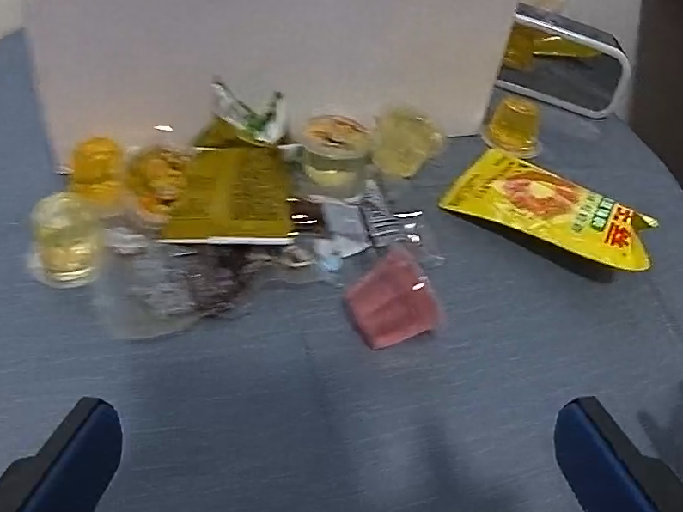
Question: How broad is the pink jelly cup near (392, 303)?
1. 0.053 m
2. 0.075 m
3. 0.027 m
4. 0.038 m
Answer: 4

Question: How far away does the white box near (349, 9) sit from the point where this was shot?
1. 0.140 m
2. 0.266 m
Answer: 2

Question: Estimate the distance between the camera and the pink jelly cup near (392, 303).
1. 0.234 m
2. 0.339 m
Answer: 1

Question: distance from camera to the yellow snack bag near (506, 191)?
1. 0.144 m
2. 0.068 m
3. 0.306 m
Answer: 3

